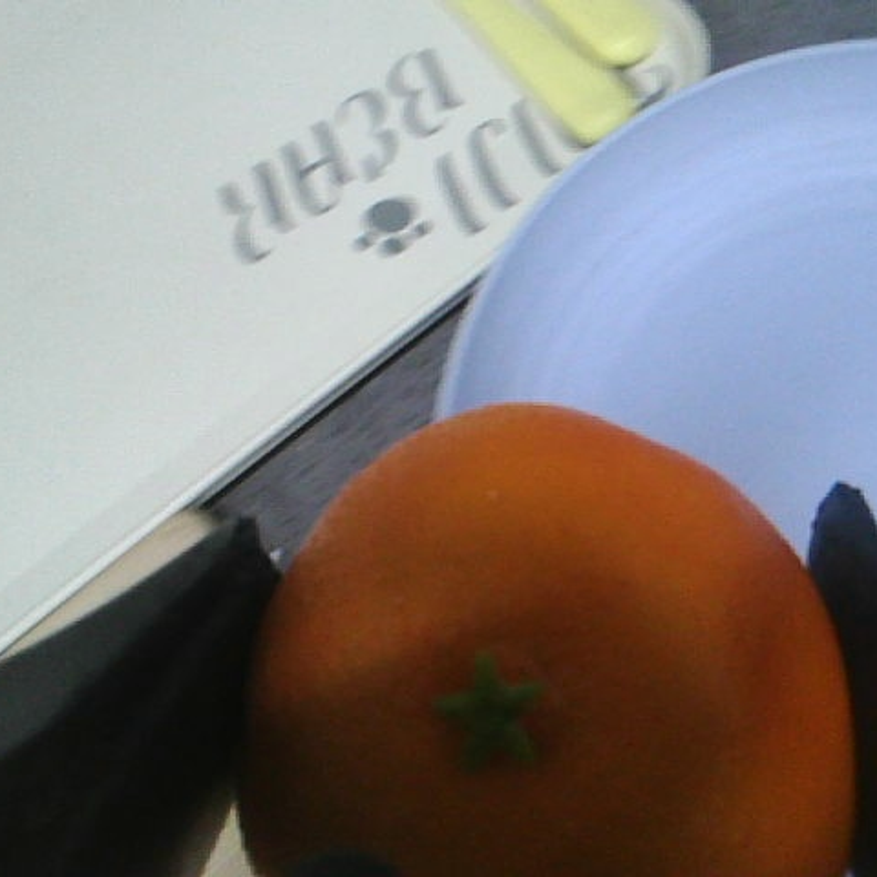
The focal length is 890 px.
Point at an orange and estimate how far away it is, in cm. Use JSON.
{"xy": [545, 656], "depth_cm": 8.4}
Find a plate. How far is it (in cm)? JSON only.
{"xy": [857, 264], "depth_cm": 24.8}
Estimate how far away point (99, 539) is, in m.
0.223
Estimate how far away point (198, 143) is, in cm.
28.1
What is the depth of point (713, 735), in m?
0.083
